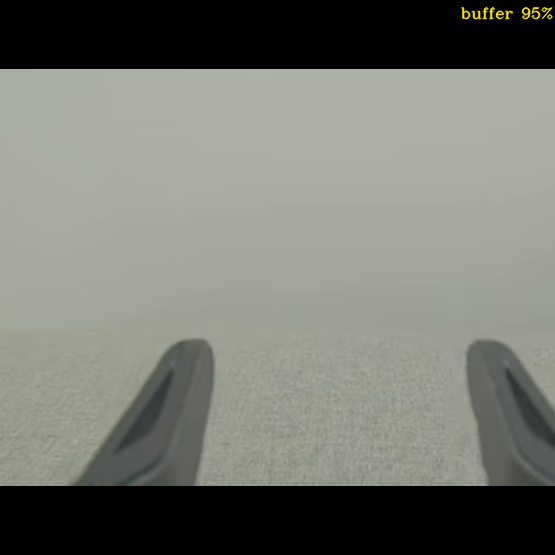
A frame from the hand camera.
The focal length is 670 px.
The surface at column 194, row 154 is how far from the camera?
67.8 cm.
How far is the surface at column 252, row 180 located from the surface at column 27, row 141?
roughly 23.0 cm
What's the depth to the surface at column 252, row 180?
I'd estimate 67.9 cm.
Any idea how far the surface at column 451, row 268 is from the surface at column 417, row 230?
That's roughly 5.6 cm.
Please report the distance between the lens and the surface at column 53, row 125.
Roughly 69.3 cm.
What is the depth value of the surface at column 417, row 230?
The surface at column 417, row 230 sits about 66.6 cm away.
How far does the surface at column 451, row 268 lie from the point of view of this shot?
67.5 cm from the camera.
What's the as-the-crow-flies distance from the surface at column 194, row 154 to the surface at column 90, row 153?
Around 10.7 cm, point to point.
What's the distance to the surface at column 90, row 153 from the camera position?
69.8 cm, roughly.
